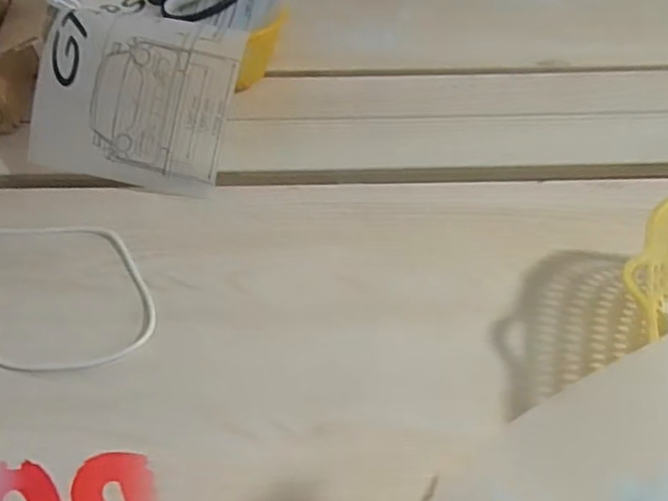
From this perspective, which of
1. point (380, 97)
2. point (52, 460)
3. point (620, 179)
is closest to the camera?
point (52, 460)

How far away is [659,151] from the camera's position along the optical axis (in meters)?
0.540

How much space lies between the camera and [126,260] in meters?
0.447

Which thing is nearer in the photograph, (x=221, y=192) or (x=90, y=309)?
(x=90, y=309)

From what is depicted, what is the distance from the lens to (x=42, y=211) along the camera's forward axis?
1.592ft

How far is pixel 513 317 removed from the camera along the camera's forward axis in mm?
421

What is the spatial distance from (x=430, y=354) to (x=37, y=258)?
27.1cm

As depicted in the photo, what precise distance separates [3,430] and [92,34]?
0.290 m

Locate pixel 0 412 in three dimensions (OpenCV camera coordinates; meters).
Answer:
(-0.188, 0.091, 0.369)

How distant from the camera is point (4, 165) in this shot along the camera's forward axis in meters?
0.517

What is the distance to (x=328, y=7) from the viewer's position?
2.221 feet

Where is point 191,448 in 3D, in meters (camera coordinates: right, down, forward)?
(-0.079, 0.110, 0.364)

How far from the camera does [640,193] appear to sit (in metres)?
0.491

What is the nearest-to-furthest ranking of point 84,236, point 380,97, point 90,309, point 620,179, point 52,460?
point 52,460, point 90,309, point 84,236, point 620,179, point 380,97

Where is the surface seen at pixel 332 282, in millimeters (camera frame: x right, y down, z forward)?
(-1, 22, 441)

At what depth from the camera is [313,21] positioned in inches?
25.84

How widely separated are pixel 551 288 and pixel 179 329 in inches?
9.73

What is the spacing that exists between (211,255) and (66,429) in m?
0.145

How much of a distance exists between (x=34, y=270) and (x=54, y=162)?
0.095 m

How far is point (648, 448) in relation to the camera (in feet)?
0.683

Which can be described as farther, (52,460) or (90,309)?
(90,309)

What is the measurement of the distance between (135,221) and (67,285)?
0.069m
